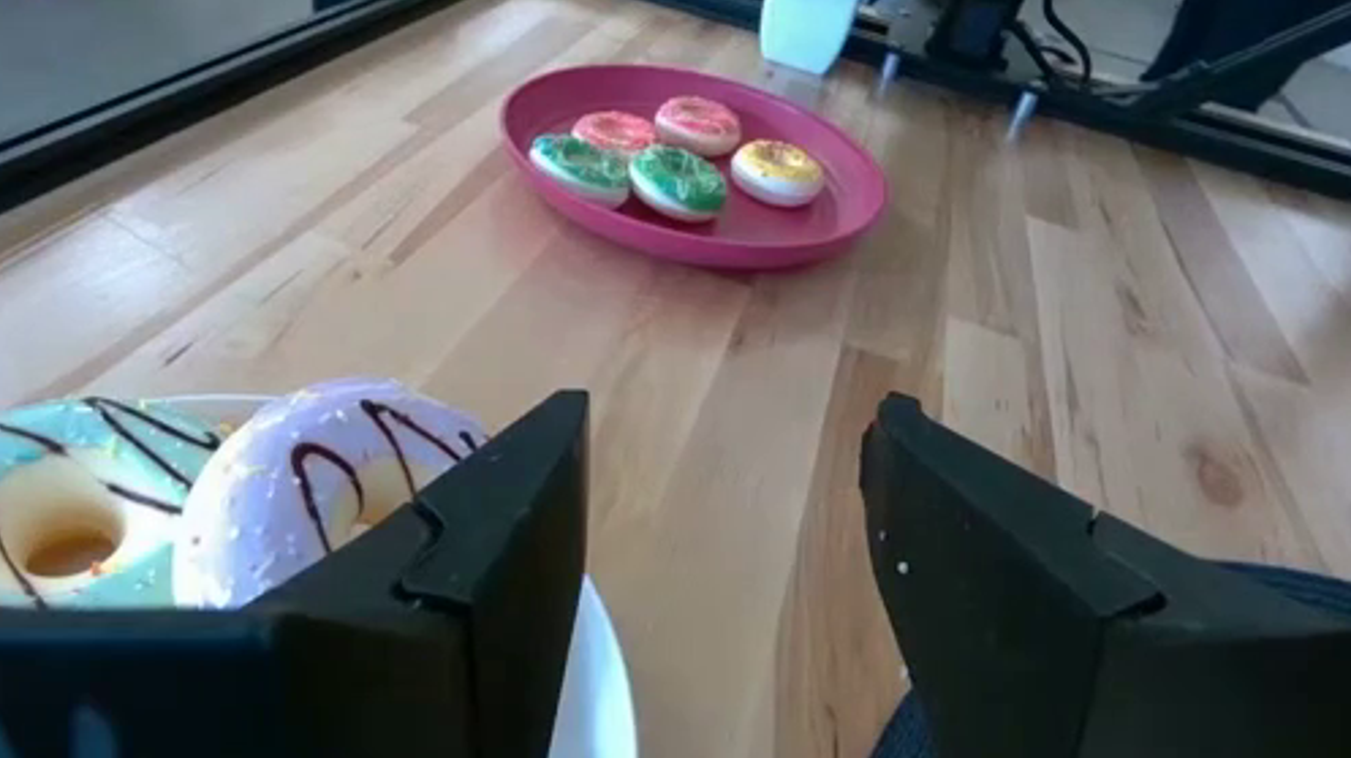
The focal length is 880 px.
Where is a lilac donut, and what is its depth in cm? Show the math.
Pixel: (338, 452)
Opposite edges: (175, 556), (428, 396)
Apparent span = √((428 - 175)² + (556 - 396)²) = 299 px
Actual span ≈ 4.8 cm
Depth = focal length · actual span / apparent span = 880 · 4.8 / 299 = 14.1 cm
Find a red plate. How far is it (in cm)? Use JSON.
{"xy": [773, 248], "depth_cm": 38.7}
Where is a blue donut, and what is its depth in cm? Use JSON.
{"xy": [23, 520], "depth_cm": 16.0}
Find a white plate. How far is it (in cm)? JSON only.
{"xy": [596, 724], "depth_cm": 19.5}
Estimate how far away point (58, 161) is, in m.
0.36
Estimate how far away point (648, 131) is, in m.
0.46
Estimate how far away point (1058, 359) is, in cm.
39.4
